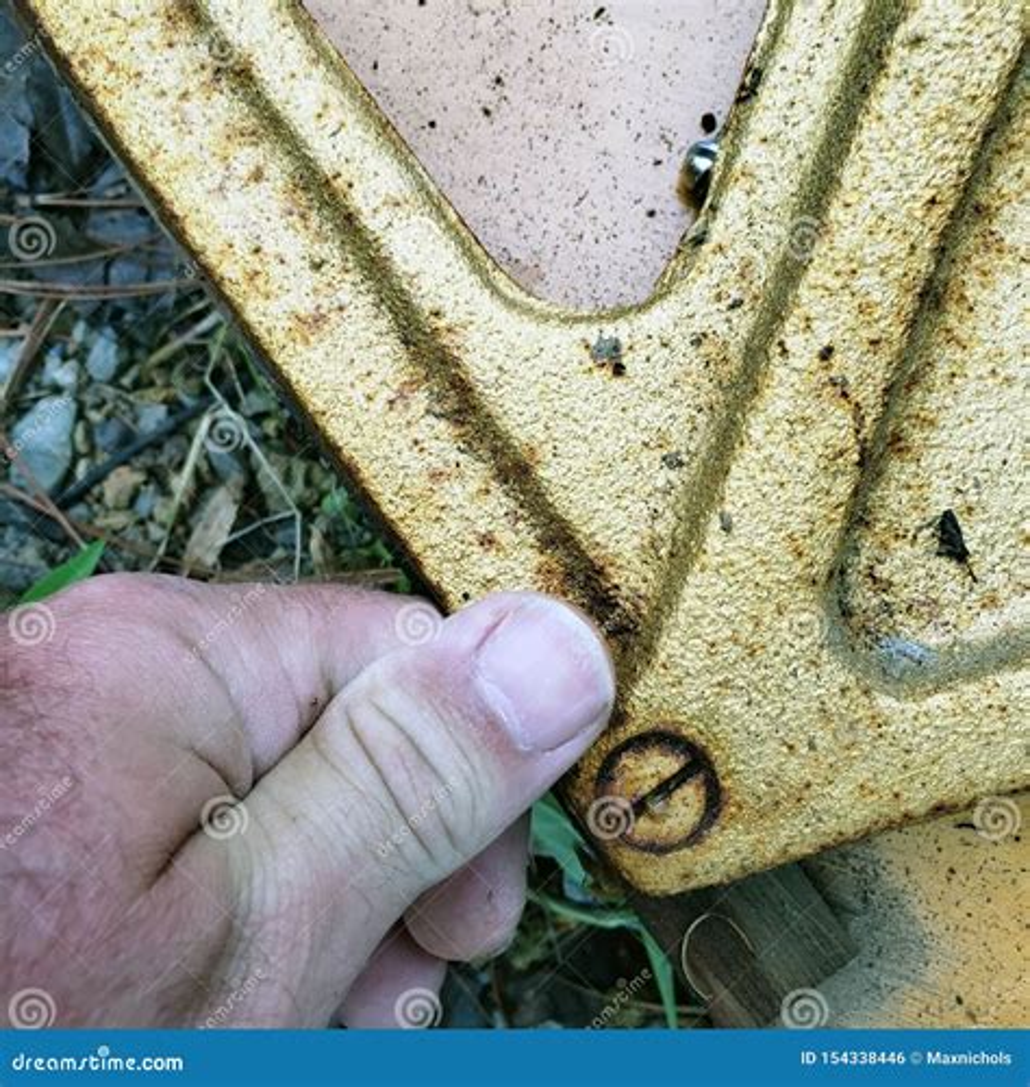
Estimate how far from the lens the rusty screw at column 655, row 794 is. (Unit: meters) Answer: 0.287 meters
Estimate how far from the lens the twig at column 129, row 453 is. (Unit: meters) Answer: 0.361 meters
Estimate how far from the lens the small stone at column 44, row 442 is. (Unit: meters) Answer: 0.360 meters
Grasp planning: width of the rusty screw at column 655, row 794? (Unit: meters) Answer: 0.016 meters
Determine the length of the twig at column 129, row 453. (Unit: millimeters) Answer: 31 millimeters
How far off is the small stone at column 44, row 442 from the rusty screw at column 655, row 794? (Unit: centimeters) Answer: 13.3 centimeters
